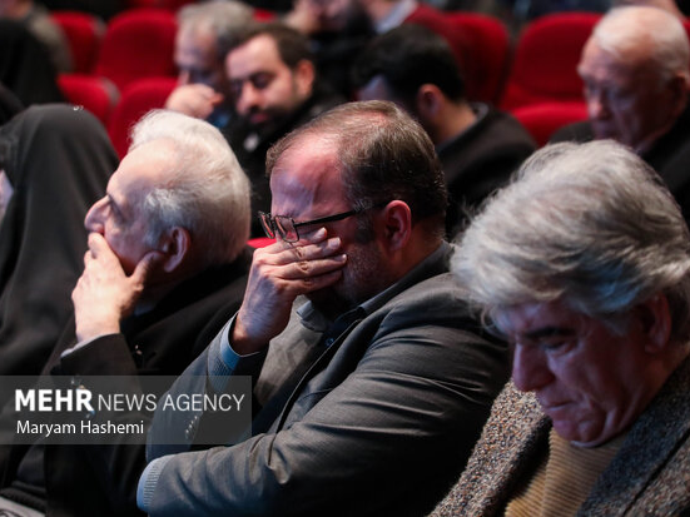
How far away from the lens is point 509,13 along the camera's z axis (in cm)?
442

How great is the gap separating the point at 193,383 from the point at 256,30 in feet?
6.62

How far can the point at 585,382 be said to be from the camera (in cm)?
110

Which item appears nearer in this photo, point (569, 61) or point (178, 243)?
point (178, 243)

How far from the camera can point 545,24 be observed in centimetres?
369

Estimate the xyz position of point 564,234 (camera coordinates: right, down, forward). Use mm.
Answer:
(255, -28, 1044)

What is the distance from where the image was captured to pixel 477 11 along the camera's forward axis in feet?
14.4

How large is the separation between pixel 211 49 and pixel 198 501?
2.55 meters

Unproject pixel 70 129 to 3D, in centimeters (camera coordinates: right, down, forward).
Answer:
(-63, -30, 208)

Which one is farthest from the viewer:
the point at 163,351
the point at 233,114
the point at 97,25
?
the point at 97,25

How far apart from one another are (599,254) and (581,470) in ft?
1.02

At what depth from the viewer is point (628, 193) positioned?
106 centimetres

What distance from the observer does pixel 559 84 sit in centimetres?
371

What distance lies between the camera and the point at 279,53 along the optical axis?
3.20 meters

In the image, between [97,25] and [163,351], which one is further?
[97,25]

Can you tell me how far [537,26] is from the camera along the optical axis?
146 inches

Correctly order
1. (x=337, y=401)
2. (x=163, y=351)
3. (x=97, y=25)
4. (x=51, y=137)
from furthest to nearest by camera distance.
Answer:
1. (x=97, y=25)
2. (x=51, y=137)
3. (x=163, y=351)
4. (x=337, y=401)

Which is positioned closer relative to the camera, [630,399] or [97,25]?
[630,399]

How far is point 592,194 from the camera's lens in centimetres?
107

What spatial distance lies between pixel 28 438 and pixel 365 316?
32.1 inches

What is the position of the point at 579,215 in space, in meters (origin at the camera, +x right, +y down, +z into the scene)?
(0.27, -0.05, 1.05)

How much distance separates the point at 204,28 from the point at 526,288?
281cm

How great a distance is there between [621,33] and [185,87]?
56.7 inches
